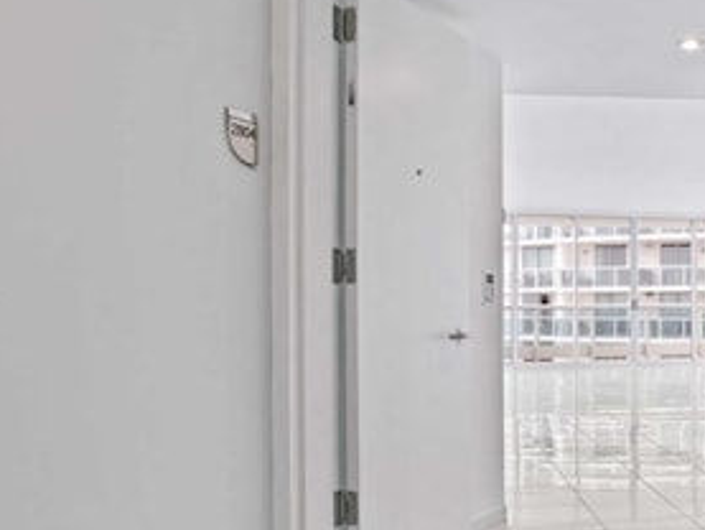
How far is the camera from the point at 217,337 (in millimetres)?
2661

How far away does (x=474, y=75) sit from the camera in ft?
13.7

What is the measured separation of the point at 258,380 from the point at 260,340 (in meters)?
0.13

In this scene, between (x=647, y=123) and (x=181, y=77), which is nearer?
(x=181, y=77)

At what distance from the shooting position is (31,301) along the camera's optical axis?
2.15 m

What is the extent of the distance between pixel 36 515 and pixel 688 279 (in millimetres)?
13959

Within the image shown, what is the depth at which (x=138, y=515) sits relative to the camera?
93.6 inches

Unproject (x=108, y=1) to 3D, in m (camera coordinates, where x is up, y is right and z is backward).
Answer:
(0.67, -0.61, -2.36)

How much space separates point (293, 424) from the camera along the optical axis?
2.81 m

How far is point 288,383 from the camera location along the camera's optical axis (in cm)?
281

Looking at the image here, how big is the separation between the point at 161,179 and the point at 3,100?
0.49 m

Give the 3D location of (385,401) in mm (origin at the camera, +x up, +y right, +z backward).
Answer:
(-498, 128, -3139)

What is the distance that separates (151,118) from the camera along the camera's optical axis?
247 centimetres

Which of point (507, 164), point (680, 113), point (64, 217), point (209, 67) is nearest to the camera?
point (64, 217)

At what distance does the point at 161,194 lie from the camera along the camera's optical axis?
98.2 inches

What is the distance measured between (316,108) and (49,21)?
3.09 feet

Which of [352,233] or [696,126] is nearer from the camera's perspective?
[352,233]

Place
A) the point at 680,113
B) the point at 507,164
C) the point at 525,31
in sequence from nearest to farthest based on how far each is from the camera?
the point at 525,31
the point at 680,113
the point at 507,164

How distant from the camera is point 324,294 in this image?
9.65 feet

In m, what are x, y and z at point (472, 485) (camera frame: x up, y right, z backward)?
(-1.06, 0.58, -4.05)

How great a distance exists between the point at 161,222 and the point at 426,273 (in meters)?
1.26

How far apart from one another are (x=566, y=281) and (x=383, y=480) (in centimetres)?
1190

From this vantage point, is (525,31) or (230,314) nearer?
(230,314)
